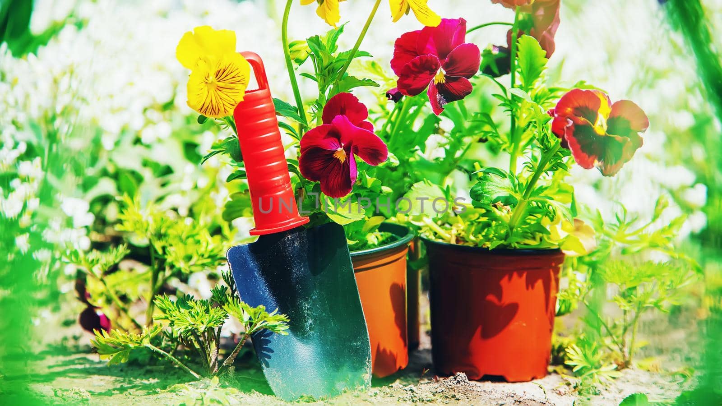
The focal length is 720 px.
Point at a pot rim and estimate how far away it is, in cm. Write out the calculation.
Position in the image: (495, 250)
Endpoints: (418, 237), (560, 253)
Size in the image = √((560 − 418)² + (253 − 237)²) = 143 px
True size ≈ 9.9 cm
Distance = focal length × true size ÷ size in the image = 720 × 9.9 ÷ 143 = 49.8 cm
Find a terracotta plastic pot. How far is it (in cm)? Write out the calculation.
Position in the image: (386, 300)
Endpoints: (384, 223), (387, 375)
Size in the image = √((387 − 384)² + (375 − 223)²) = 152 px
True size ≈ 10.8 cm
Distance = focal length × true size ÷ size in the image = 720 × 10.8 ÷ 152 = 51.2 cm
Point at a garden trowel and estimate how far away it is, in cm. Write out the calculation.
Position in the image: (296, 269)
Endpoints: (244, 52), (328, 396)
Size in the image = √((328 − 244)² + (396 − 52)²) = 354 px
True size ≈ 23.9 cm
Distance = focal length × true size ÷ size in the image = 720 × 23.9 ÷ 354 = 48.6 cm
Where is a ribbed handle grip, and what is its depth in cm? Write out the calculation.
Position in the image: (265, 157)
Endpoints: (247, 52), (278, 231)
Size in the image = √((278 − 247)² + (231 − 52)²) = 182 px
True size ≈ 11.6 cm
Distance = focal length × true size ÷ size in the image = 720 × 11.6 ÷ 182 = 45.9 cm
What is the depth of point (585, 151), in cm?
44.6
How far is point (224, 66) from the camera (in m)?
0.433
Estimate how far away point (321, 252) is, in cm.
49.4
